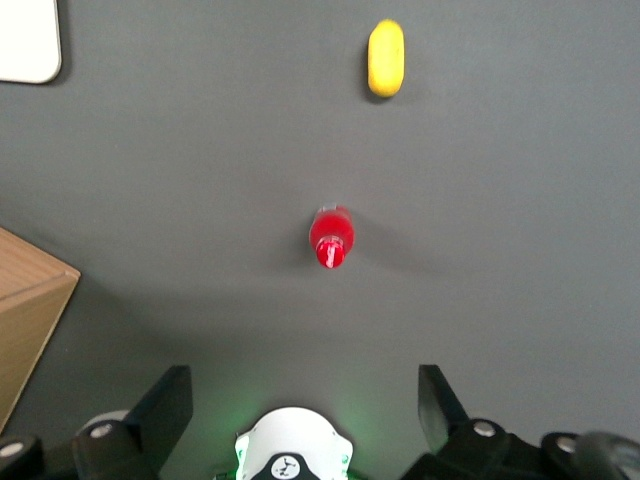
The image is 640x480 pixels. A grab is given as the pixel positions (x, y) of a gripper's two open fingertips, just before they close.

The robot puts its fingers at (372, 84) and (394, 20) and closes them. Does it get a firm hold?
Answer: No

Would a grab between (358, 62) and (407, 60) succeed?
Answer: Yes

